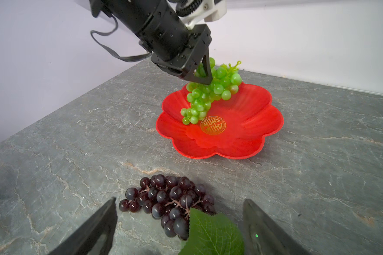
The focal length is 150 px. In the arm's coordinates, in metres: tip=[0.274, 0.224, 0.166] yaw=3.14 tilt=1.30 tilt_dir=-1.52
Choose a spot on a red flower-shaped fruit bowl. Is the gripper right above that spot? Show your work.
Red flower-shaped fruit bowl: pixel (250, 117)
Spot straight below the gripper: (192, 239)
Error right in the picture ≈ 0.143 m
Error up in the picture ≈ 0.217 m
Picture right, in the arm's axes = (cos(yaw), sin(yaw)) = (cos(3.14), sin(3.14)) = (-1.000, 0.002)
Picture up, in the arm's axes = (-sin(yaw), cos(yaw)) = (-0.002, -1.000)
Move = error right * picture right + error up * picture up = 0.143 * (-1.000, 0.002) + 0.217 * (-0.002, -1.000) = (-0.143, -0.217) m
Goal = tip + move = (0.274, 0.224) + (-0.143, -0.217) = (0.131, 0.007) m
Length of the move = sqrt((-0.143)^2 + (-0.217)^2) = 0.260 m
Lined up (within 0.02 m)? 0.260 >= 0.02, so no
